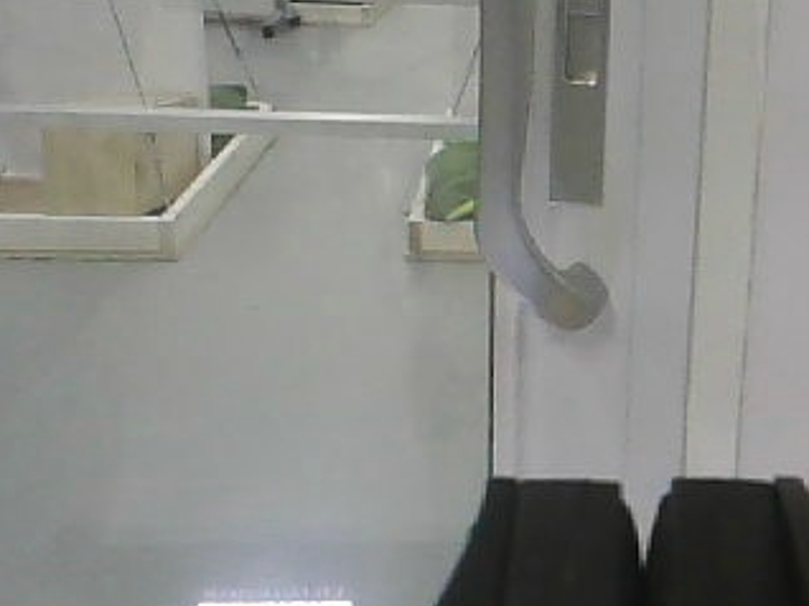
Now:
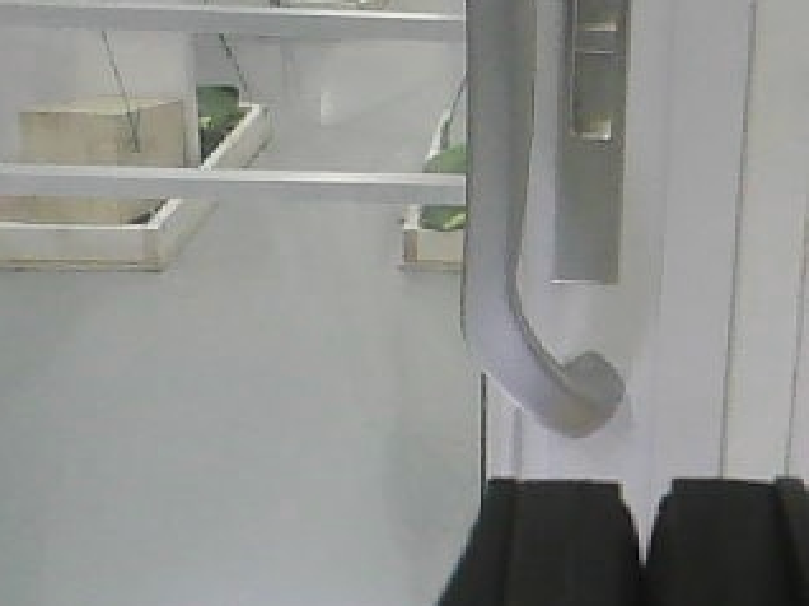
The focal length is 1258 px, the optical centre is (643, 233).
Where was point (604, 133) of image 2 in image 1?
[590, 80]
